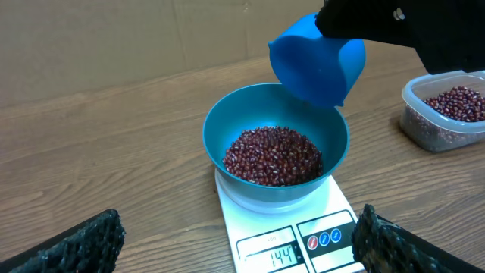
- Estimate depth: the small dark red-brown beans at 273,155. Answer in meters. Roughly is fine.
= 0.31
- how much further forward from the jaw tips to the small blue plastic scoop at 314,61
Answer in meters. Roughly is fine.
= 0.16
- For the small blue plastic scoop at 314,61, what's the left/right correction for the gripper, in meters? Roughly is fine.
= right: 0.06
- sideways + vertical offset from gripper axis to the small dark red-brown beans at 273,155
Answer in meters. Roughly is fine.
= right: 0.04 and down: 0.09
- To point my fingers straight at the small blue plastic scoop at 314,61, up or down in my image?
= up
